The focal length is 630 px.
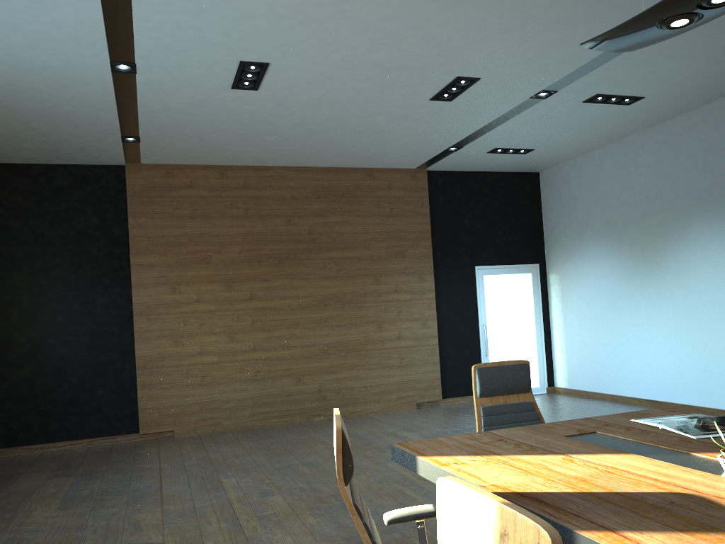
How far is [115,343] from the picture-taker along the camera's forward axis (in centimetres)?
835

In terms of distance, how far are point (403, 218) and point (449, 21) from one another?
4.84 meters

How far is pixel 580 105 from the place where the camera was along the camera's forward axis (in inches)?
283

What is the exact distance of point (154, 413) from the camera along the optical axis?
27.5 feet

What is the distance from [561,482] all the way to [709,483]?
49 cm

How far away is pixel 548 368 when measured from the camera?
1048 cm

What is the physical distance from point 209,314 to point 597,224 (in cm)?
579

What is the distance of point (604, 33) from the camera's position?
2.63 meters

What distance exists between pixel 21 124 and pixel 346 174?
14.3 ft

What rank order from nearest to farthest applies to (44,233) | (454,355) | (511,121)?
(511,121)
(44,233)
(454,355)

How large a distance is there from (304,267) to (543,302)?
4.15 m

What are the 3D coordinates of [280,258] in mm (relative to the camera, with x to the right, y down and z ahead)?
(-1185, -605, 9011)

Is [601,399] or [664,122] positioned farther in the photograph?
[601,399]

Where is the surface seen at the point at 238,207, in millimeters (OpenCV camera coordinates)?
(-1753, -1313, 8850)

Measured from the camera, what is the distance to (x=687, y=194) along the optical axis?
7742 millimetres

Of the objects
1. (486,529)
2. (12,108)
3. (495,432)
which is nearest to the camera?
(486,529)

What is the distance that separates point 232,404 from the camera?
8701 mm

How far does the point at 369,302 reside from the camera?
9.41m

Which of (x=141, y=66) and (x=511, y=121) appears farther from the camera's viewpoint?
(x=511, y=121)

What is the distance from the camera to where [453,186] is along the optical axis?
10067mm

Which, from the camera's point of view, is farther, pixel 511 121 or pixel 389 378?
pixel 389 378

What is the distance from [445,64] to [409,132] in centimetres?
207

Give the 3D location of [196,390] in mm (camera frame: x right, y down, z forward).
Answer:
(-2264, 1222, 8552)
